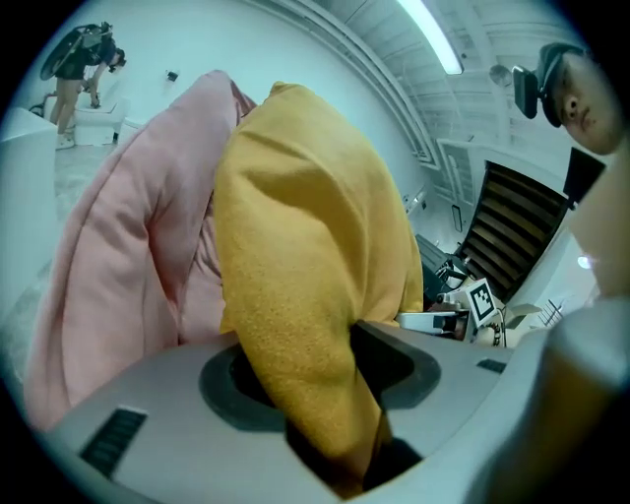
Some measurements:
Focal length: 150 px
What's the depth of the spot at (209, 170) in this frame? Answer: 19.3 centimeters
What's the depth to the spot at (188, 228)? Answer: 17.7 centimeters
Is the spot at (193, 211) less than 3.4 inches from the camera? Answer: No
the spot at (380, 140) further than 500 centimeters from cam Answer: No
